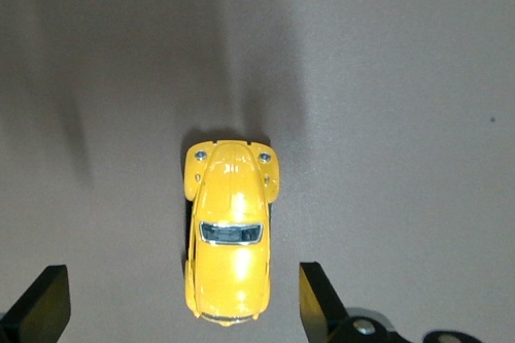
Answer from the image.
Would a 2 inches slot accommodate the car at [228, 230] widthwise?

Yes.

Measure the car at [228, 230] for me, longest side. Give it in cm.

About 9.4 centimeters.

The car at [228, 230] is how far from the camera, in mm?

About 185 millimeters.

